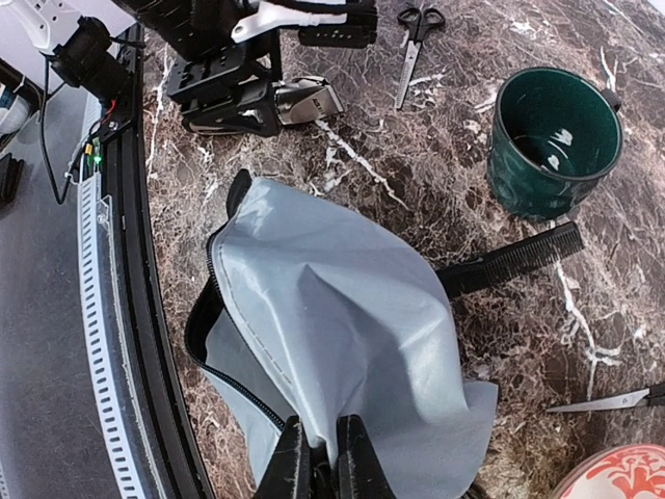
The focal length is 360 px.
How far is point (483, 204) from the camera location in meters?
0.260

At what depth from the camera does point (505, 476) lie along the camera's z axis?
0.199m

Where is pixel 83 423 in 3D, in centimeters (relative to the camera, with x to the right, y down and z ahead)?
(-27.1, 19.6, 30.8)

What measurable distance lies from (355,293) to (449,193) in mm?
204

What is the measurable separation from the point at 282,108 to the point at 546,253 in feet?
0.834

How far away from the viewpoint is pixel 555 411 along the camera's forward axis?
0.661 ft

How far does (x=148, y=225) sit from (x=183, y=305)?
0.107 metres

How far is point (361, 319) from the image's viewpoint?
9.9 cm

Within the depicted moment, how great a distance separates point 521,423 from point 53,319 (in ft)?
1.691

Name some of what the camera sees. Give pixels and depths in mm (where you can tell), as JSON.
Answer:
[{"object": "plate", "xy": [622, 473]}, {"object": "pouch", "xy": [342, 333], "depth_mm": 94}]

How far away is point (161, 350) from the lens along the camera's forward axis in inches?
12.05

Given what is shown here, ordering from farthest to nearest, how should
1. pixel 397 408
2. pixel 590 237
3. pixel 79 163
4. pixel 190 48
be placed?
pixel 79 163 > pixel 590 237 > pixel 190 48 > pixel 397 408

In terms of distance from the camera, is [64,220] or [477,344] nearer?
[477,344]

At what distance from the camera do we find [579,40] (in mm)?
270

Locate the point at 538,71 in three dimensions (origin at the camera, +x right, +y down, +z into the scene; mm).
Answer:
(145, -120, 188)

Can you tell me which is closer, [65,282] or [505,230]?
[505,230]

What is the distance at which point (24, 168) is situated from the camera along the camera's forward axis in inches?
19.90

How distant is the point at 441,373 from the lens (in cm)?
10.3
